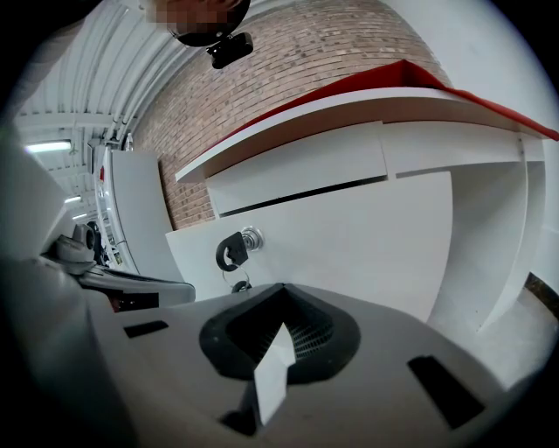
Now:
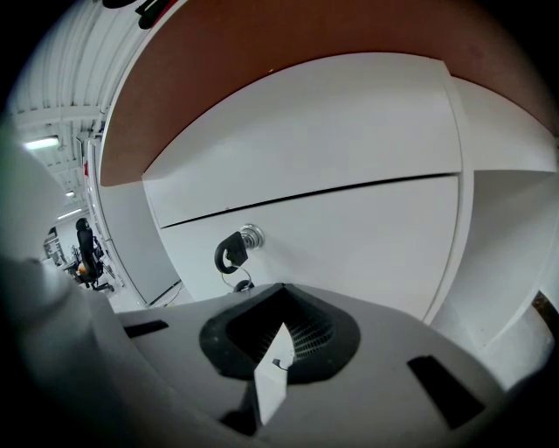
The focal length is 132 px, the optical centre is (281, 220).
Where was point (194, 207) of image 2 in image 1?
[255, 201]
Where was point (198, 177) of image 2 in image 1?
[261, 185]
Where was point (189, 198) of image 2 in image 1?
[252, 196]
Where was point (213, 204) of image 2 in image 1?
[270, 198]
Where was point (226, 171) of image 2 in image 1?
[279, 183]
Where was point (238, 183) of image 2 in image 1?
[285, 188]
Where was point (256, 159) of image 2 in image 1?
[295, 179]
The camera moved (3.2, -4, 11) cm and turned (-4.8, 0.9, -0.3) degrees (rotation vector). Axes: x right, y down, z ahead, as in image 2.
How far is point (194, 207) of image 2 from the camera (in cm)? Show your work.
In image 1: (255, 201)
Lens distortion: too large to triangulate
Estimated depth: about 12.1 cm
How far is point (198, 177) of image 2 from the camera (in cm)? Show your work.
In image 1: (261, 185)
Lens distortion: too large to triangulate
Estimated depth: about 11.1 cm
